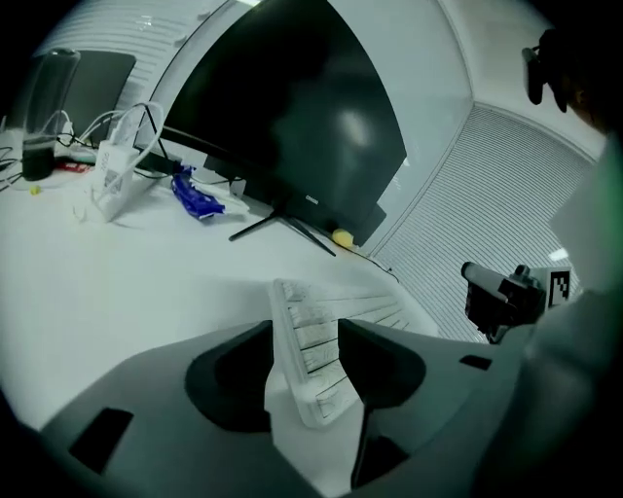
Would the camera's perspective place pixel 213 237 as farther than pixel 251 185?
No

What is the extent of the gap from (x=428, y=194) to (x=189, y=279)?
3.605ft

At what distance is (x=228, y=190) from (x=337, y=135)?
0.253 meters

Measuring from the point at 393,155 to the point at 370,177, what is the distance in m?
0.128

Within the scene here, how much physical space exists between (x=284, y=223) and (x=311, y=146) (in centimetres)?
22.5

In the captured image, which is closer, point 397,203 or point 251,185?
point 251,185

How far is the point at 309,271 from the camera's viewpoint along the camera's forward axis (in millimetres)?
295

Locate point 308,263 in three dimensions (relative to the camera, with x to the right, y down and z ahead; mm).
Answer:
(-8, 31, 324)

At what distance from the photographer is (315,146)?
0.259 meters

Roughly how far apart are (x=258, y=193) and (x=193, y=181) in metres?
0.215

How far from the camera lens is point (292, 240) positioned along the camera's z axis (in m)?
0.365

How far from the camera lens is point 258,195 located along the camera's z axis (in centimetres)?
41.0

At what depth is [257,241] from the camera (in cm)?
26.9

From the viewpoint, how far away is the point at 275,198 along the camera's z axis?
425 mm

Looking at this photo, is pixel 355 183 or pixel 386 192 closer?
pixel 355 183

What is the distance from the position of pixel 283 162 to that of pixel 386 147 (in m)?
0.331

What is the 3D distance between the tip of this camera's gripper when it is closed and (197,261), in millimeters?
160

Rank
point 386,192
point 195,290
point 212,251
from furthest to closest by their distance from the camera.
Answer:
point 386,192 > point 212,251 > point 195,290

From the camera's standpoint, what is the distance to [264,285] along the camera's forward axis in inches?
7.75

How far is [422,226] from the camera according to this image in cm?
73.3

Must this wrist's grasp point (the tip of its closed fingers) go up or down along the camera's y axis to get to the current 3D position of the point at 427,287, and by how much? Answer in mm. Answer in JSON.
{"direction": "down", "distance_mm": 152}

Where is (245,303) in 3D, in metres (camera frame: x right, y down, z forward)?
(-0.076, 0.064, 0.156)

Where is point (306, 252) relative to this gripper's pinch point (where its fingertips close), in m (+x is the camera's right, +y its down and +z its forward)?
(-0.021, -0.045, 0.250)

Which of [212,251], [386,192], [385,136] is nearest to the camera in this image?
[212,251]

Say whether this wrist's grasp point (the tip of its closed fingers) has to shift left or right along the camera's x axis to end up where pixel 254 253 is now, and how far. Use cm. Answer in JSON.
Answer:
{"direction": "left", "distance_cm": 10.4}

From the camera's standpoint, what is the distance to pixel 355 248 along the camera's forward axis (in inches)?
28.84

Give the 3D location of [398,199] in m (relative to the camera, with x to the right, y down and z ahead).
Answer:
(0.484, -0.274, 0.727)
